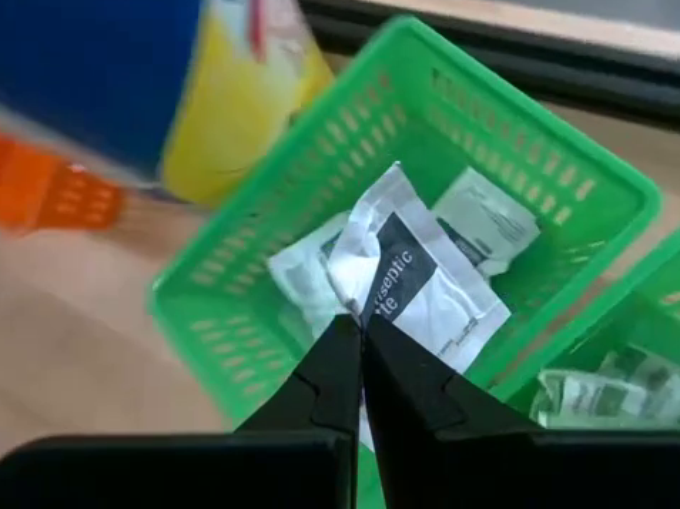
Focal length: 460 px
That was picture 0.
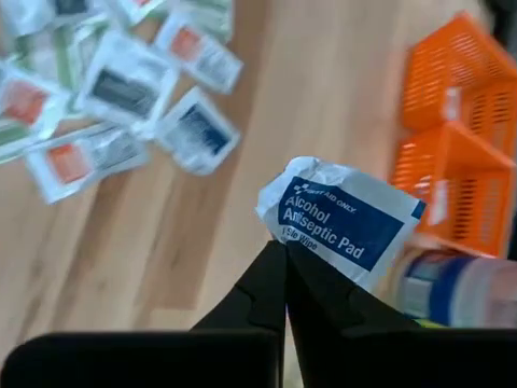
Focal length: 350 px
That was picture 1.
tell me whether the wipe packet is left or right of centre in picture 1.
left
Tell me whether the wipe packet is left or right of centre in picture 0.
right
